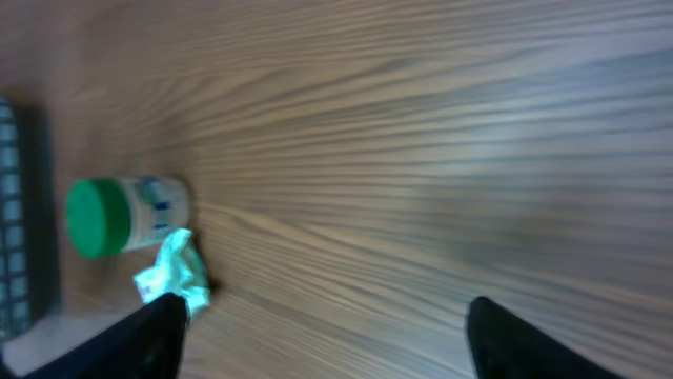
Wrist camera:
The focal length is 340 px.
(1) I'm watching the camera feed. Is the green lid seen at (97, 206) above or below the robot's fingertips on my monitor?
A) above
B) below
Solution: A
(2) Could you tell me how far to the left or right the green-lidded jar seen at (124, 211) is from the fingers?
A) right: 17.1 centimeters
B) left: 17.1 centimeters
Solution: B
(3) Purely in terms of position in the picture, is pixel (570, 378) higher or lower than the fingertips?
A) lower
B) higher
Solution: A
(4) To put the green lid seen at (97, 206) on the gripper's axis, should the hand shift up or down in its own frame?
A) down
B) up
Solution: A
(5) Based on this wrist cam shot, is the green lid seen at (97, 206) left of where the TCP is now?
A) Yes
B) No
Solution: A
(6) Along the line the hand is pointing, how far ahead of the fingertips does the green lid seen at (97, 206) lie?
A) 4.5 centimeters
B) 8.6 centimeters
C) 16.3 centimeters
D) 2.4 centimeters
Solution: C
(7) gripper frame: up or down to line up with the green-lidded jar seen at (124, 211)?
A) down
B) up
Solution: A
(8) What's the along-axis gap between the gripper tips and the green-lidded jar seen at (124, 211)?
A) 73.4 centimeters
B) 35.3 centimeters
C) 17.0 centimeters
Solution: C
